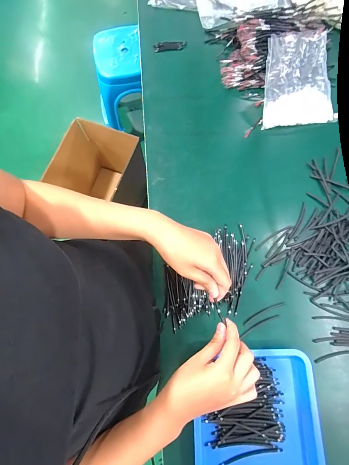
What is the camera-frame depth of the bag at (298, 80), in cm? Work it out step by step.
Edge pixels: (300, 33), (299, 125)
Actual size across the view ≈ 26.5 cm
Apparent size = √((300 - 299)² + (125 - 33)²) = 92 px
Focal length ≈ 260 px
Depth = focal length × actual size / apparent size = 260 × 26.5 / 92 = 74.9 cm
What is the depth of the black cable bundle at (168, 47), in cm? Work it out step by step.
Edge pixels: (153, 48), (187, 44)
Actual size across the view ≈ 11.0 cm
Apparent size = √((187 - 153)² + (48 - 44)²) = 34 px
Depth = focal length × actual size / apparent size = 260 × 11.0 / 34 = 84.1 cm
